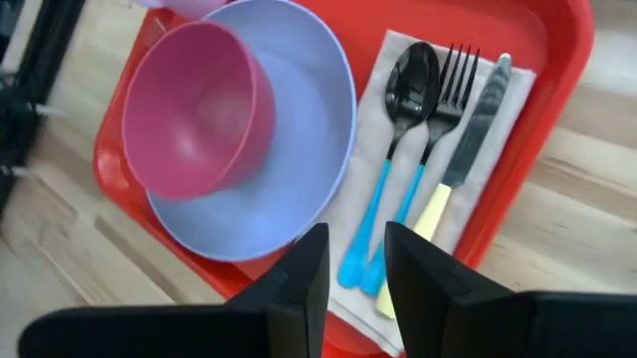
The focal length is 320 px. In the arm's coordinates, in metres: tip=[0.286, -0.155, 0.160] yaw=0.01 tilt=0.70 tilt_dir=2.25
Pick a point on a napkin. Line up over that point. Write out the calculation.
Napkin: at (370, 149)
Where the gripper would land: (431, 235)
Gap right in the image: about -0.046 m
Gap up in the image: about 0.072 m
Image right, in the arm's axes = (cos(yaw), sin(yaw)) = (cos(0.01), sin(0.01)) = (1.000, 0.010)
Image up, in the arm's axes = (-sin(yaw), cos(yaw)) = (-0.010, 1.000)
Move = gap right * image right + gap up * image up = -0.046 * (1.000, 0.010) + 0.072 * (-0.010, 1.000) = (-0.047, 0.072) m
Goal = tip + move = (0.286, -0.155) + (-0.047, 0.072) = (0.239, -0.083) m
Length of the move = sqrt((-0.047)^2 + 0.072^2) = 0.086 m
Lined up before moving (within 0.02 m)? 0.086 >= 0.02, so no
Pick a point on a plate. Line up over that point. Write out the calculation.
Plate: at (300, 169)
Where the gripper would land: (431, 235)
Gap right in the image: about -0.115 m
Gap up in the image: about 0.061 m
Image right, in the arm's axes = (cos(yaw), sin(yaw)) = (cos(0.01), sin(0.01)) = (1.000, 0.010)
Image up, in the arm's axes = (-sin(yaw), cos(yaw)) = (-0.010, 1.000)
Move = gap right * image right + gap up * image up = -0.115 * (1.000, 0.010) + 0.061 * (-0.010, 1.000) = (-0.116, 0.060) m
Goal = tip + move = (0.286, -0.155) + (-0.116, 0.060) = (0.170, -0.095) m
Length of the move = sqrt((-0.116)^2 + 0.060^2) = 0.131 m
Lined up before moving (within 0.02 m)? 0.131 >= 0.02, so no
